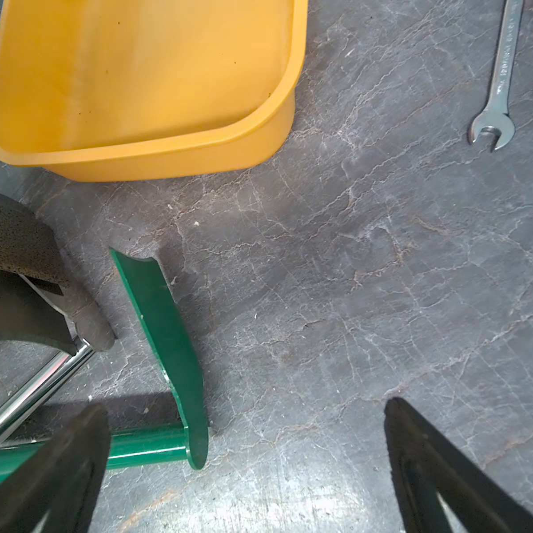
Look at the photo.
In the gripper's frame, the wrench sits relative to its pointing line, up or down, at 8cm up.
Aligning the TCP with the wrench requires a shift to the right.
Only counting the approach direction, the wrench is forward of the fingertip plane by 15cm.
